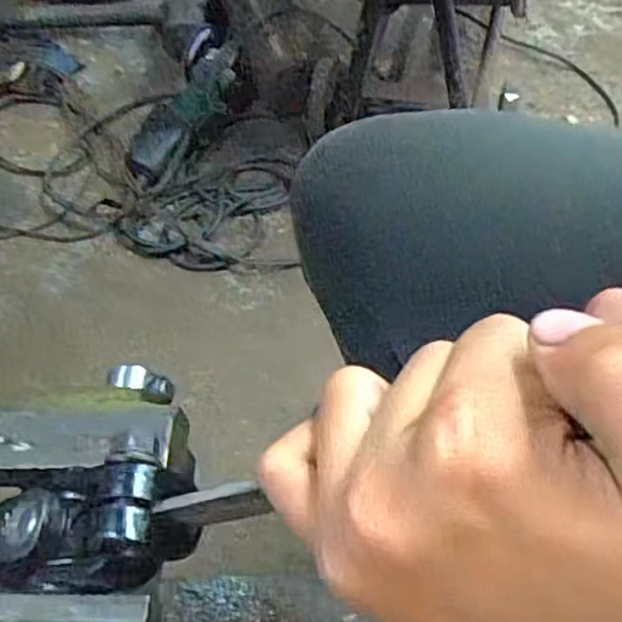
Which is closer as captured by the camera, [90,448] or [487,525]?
[487,525]

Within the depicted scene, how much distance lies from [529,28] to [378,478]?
124.8 centimetres

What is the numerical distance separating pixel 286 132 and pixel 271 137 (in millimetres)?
27

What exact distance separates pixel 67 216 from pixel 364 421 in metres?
0.908

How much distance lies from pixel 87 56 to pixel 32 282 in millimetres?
442

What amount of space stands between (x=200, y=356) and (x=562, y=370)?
30.41 inches

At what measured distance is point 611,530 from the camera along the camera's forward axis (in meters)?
0.119

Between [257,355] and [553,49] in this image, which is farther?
[553,49]

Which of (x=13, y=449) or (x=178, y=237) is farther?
(x=178, y=237)

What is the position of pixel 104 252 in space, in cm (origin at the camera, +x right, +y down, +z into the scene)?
(-28.1, -7.7, 96.2)

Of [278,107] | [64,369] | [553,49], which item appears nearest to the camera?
[64,369]

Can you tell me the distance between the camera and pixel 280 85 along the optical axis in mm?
1083

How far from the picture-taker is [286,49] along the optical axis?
1.084 metres

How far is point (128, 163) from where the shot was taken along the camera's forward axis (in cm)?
99.2

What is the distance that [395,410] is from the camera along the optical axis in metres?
0.161

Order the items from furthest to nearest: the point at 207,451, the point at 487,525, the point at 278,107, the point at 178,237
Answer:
the point at 278,107, the point at 178,237, the point at 207,451, the point at 487,525

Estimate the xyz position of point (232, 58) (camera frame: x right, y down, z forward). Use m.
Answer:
(-0.115, -0.378, 1.076)

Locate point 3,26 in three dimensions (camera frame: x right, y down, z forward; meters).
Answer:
(-0.495, -0.456, 1.181)

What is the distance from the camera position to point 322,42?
3.571 ft

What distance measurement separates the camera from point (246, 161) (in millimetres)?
1036

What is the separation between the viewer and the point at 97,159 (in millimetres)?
1054

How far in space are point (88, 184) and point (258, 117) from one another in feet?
0.881

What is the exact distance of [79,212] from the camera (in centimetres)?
98.4
